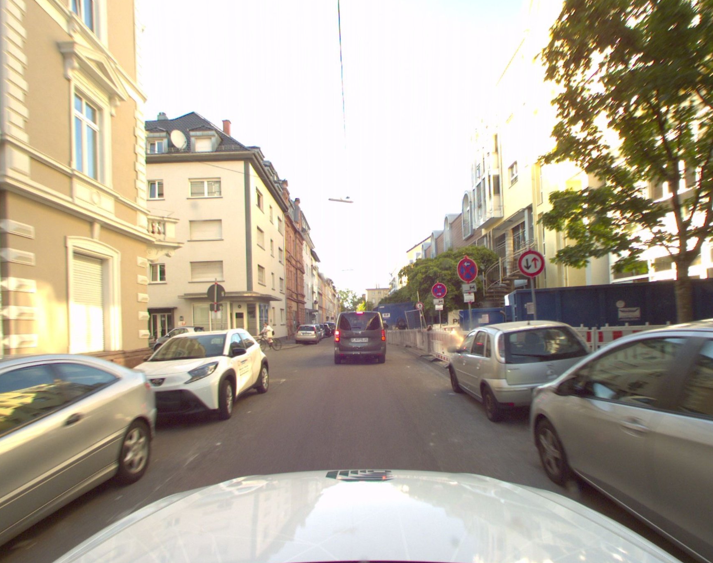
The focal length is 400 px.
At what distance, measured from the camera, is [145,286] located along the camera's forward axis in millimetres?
12278

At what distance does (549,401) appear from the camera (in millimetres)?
3625

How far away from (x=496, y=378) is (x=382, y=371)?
666cm

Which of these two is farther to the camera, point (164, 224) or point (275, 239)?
point (275, 239)

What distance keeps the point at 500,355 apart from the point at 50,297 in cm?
897

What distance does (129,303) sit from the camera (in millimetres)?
11332

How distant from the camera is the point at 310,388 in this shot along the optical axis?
9.19m

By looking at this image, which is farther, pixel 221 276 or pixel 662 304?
pixel 221 276

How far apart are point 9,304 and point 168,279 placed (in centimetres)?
1925

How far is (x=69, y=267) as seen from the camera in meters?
9.00

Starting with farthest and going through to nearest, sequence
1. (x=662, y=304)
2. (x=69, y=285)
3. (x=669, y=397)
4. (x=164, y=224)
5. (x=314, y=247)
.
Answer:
(x=314, y=247), (x=164, y=224), (x=662, y=304), (x=69, y=285), (x=669, y=397)

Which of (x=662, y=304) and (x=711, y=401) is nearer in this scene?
(x=711, y=401)

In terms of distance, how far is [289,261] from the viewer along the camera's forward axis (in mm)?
39993

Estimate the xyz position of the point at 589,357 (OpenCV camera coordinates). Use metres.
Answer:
(1.88, 0.61, 3.21)

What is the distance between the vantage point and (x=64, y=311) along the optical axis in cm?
872

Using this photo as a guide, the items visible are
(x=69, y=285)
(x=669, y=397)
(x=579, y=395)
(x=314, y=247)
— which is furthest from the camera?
(x=314, y=247)

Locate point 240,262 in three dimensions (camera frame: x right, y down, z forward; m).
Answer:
(-7.62, -1.20, 26.35)

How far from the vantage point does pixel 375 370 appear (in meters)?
12.2

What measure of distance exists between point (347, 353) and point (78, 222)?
8.39 meters

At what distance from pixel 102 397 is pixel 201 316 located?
23.9 m

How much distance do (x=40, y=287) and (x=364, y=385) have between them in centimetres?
714

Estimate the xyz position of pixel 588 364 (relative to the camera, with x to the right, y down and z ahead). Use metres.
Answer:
(1.89, 0.68, 3.23)

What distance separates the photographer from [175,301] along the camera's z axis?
25.9 m
